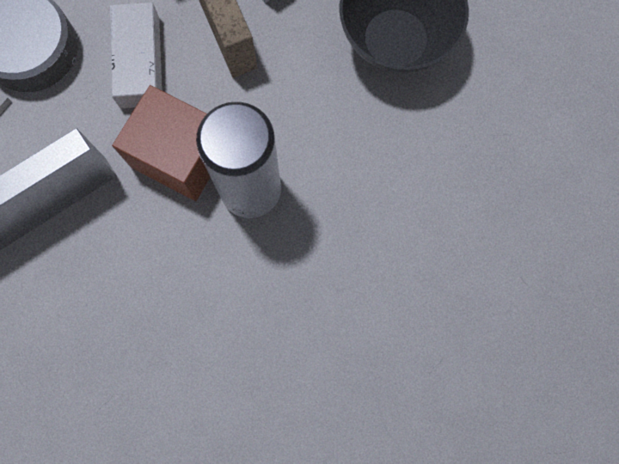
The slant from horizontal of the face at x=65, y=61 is 90 deg.
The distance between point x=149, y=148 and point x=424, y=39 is 267 mm.
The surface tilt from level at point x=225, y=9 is 0 deg.
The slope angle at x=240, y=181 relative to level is 90 deg.
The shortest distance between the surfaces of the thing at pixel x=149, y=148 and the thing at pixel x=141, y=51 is 7 mm.
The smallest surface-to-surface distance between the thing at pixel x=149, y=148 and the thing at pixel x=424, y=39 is 126 mm.
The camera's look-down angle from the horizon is 78 deg.
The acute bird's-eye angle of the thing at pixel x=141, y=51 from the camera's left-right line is 85 deg.
